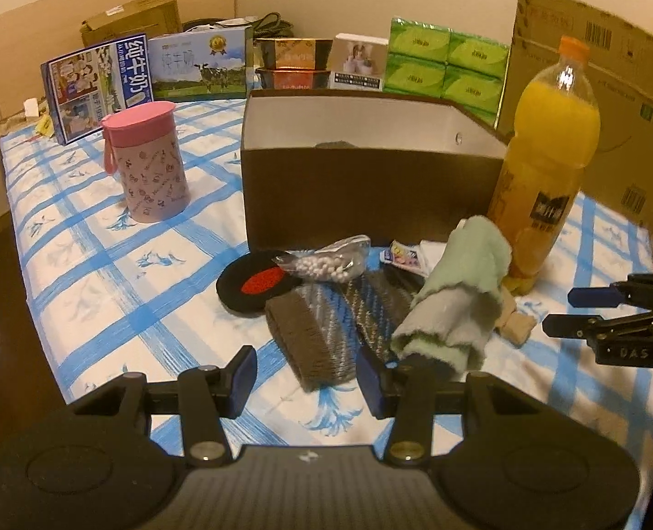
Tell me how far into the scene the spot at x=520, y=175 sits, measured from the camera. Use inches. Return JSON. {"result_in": 10.8}
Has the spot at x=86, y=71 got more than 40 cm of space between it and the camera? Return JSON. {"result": true}
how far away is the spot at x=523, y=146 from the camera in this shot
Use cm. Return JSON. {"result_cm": 26.2}
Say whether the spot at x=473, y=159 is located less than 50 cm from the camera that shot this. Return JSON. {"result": true}
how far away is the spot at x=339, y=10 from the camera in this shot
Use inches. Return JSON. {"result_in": 46.9}
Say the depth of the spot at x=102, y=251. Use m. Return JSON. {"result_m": 0.339}
